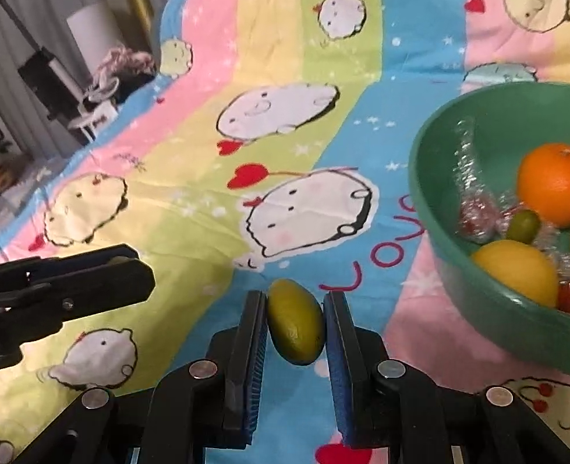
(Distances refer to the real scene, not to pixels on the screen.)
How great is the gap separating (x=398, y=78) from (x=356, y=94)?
0.068 metres

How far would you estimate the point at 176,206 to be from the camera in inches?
13.94

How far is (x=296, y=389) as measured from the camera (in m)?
0.193

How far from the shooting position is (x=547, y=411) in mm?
132

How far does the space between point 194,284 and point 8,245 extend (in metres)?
0.349

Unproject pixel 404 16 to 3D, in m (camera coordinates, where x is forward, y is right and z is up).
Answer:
(0.400, 0.160, 0.286)

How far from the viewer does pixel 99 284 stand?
0.422 ft

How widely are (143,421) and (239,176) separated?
0.307m

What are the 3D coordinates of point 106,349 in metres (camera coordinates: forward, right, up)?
(0.248, -0.140, -0.094)

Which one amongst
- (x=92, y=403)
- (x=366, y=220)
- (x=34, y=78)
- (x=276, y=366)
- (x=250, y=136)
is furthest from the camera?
(x=34, y=78)

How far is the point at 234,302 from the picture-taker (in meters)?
0.251

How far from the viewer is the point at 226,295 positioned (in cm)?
25.8

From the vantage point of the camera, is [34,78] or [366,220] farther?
[34,78]

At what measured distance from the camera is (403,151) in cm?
31.4

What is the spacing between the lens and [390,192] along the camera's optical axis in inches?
11.12

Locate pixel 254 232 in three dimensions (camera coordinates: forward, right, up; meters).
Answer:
(0.295, -0.025, 0.000)

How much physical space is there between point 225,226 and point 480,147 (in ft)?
0.710

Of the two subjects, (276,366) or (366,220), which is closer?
(276,366)

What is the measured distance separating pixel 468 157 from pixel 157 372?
0.839 ft

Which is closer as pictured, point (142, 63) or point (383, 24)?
point (383, 24)

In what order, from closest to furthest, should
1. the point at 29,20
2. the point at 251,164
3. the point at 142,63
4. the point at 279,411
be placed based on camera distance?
the point at 279,411 < the point at 251,164 < the point at 142,63 < the point at 29,20

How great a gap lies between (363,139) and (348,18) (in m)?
0.229

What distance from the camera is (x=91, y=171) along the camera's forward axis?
0.465m
